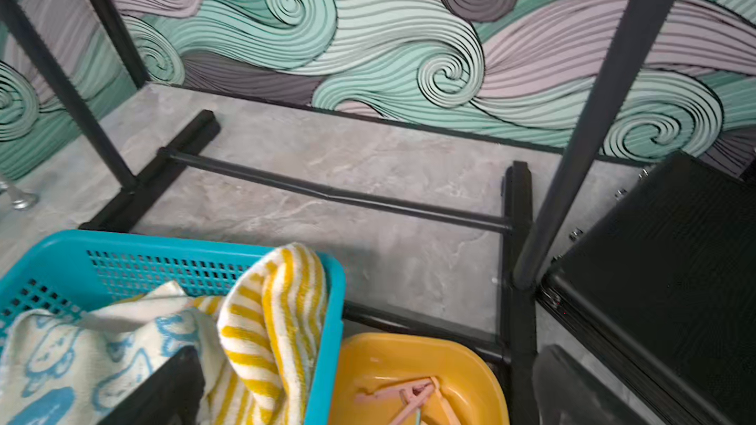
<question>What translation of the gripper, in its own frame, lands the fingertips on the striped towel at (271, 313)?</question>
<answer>8.0 cm left / 15.4 cm down / 15.5 cm forward</answer>
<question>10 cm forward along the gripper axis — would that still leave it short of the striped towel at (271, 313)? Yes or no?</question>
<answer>yes</answer>
